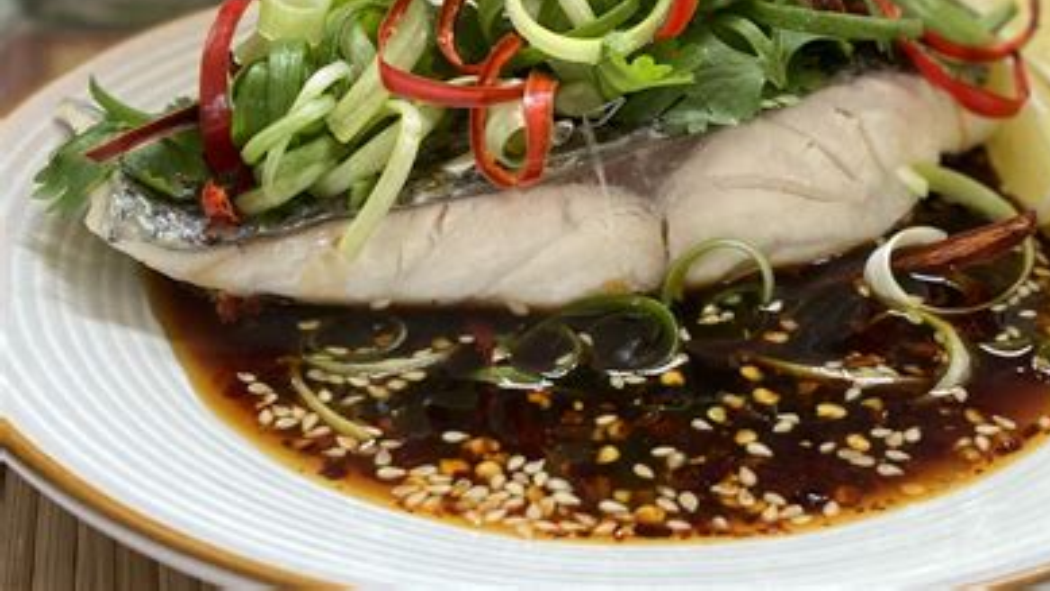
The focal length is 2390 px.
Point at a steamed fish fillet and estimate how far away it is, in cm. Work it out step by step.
Location: (581, 219)
Edges: (112, 244), (986, 130)
Apparent size = sqrt((986 - 112)^2 + (244 - 130)^2) = 881 px
True size ≈ 15.3 cm
Distance = focal length * true size / apparent size = 2390 * 15.3 / 881 = 41.5 cm
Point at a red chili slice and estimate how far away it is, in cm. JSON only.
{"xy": [219, 87], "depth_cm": 39.7}
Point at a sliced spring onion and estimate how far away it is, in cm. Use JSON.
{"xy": [589, 44], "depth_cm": 39.9}
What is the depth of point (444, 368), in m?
0.398
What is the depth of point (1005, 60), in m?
0.462
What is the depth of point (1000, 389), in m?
0.398
